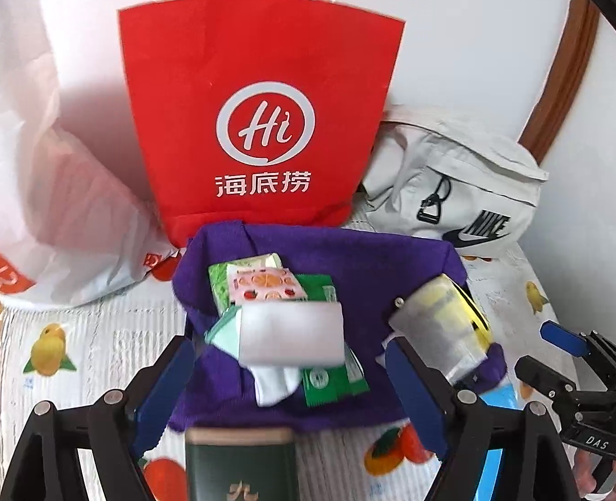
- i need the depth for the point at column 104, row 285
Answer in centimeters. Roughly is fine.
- Its depth is about 23 centimeters.
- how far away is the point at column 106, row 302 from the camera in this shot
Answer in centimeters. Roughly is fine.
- Somewhere near 25 centimeters.
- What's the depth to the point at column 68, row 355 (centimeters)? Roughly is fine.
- The depth is 20 centimeters.
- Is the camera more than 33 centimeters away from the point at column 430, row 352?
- no
